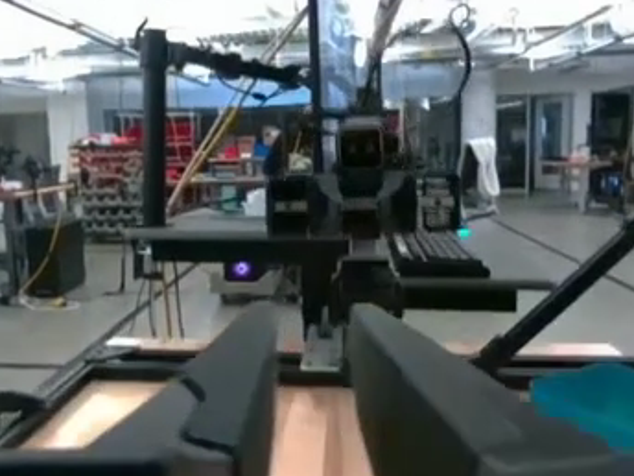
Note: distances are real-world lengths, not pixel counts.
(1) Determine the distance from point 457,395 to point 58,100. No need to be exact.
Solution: ~15 ft
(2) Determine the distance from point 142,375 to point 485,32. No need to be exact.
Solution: ~13 ft
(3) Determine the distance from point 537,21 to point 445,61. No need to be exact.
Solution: ~2 ft
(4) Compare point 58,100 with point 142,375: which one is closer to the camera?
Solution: point 142,375
